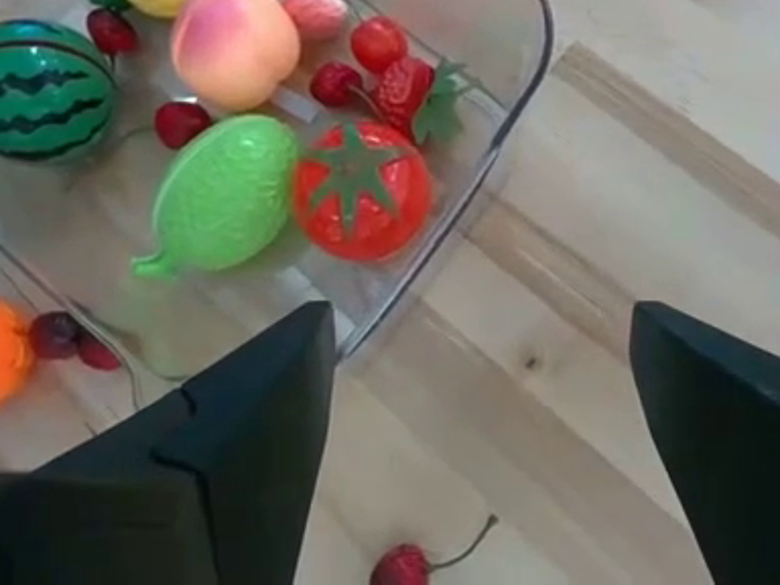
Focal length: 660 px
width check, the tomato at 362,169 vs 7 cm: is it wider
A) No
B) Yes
A
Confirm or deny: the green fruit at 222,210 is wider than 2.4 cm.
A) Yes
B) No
A
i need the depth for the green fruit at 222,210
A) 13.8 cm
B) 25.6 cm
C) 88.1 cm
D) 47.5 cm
B
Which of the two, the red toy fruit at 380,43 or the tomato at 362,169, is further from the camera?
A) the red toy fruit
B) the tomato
A
